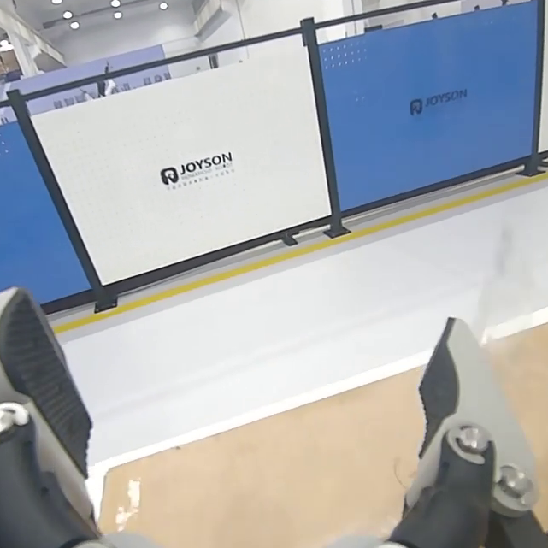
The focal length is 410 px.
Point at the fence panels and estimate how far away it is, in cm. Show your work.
Pixel: (180, 192)
Edges: (67, 204), (318, 126)
Size in pixels = √((318 - 67)² + (204 - 126)²) = 263 px
Actual size ≈ 148.6 cm
Distance from the camera = focal length × actual size / size in pixels = 410 × 148.6 / 263 = 231.7 cm
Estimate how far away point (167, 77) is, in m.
2.155
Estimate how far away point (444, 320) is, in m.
1.644
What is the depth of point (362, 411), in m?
0.233
